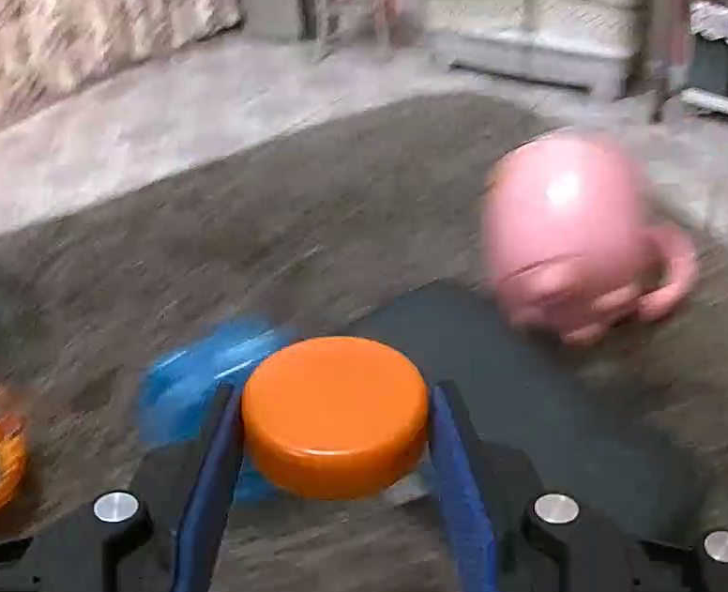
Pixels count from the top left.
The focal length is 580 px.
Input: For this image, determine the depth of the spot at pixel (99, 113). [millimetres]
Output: 1987 mm.
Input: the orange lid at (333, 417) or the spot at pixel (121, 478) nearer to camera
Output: The orange lid at (333, 417).
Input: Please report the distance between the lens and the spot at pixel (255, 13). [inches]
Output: 100.4 in.
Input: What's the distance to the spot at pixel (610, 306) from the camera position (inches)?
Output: 8.8 in.
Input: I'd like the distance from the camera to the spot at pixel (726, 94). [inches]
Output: 62.7 in.
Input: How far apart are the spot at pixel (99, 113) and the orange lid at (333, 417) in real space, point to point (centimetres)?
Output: 224.7 cm.
